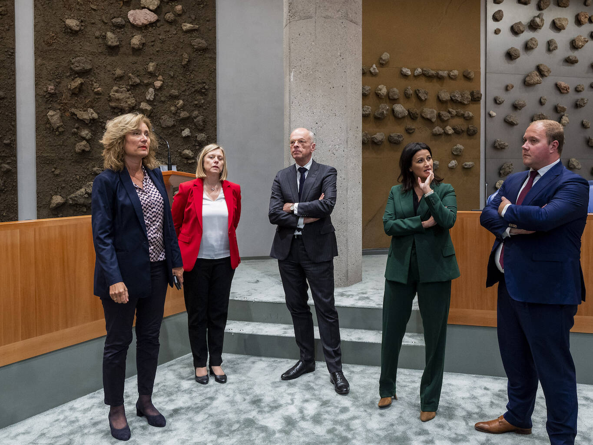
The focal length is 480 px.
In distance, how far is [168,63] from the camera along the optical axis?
5839 mm

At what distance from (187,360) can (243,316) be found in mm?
537

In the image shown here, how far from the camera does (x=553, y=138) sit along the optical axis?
197 centimetres

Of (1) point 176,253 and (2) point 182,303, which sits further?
(2) point 182,303

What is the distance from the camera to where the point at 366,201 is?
6.23 metres

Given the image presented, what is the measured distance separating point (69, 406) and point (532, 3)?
7108mm

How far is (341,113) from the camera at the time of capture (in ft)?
13.7

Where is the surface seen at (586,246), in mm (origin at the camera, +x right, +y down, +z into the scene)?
(1823, 152, 2859)

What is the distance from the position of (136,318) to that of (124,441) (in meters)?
0.59

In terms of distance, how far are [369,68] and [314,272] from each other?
3.90 metres

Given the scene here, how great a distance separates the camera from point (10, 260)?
277 centimetres

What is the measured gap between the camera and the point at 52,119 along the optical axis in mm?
5669

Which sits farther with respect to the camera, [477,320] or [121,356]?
[477,320]

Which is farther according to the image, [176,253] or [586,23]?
[586,23]

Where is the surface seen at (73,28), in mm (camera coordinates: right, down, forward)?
(-2486, -2182, 5632)

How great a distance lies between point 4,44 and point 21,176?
1444 mm

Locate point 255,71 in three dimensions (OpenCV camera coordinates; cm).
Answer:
(-50, -189, 601)

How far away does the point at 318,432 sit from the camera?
97.4 inches

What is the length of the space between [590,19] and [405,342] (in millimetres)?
6057

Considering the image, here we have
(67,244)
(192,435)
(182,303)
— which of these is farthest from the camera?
(182,303)

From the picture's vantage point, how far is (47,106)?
569cm

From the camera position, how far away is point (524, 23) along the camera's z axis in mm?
6398

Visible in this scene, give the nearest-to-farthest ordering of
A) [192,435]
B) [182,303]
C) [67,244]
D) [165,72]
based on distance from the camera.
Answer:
1. [192,435]
2. [67,244]
3. [182,303]
4. [165,72]
